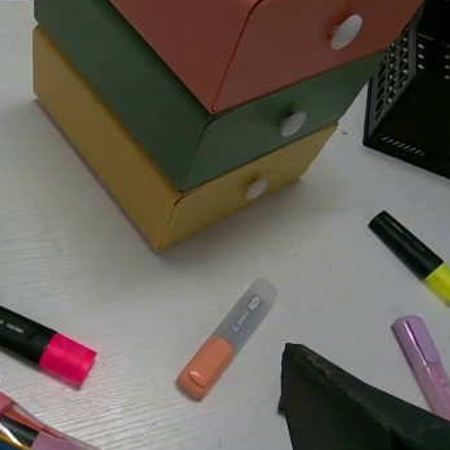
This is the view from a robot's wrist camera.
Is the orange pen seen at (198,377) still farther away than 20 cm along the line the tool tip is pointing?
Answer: No.
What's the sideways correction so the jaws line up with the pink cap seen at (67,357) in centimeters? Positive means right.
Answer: -5.5
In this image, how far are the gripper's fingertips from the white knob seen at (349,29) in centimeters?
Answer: 26.1
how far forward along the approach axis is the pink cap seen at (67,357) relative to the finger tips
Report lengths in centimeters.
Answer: 10.8
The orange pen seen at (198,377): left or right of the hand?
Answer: right
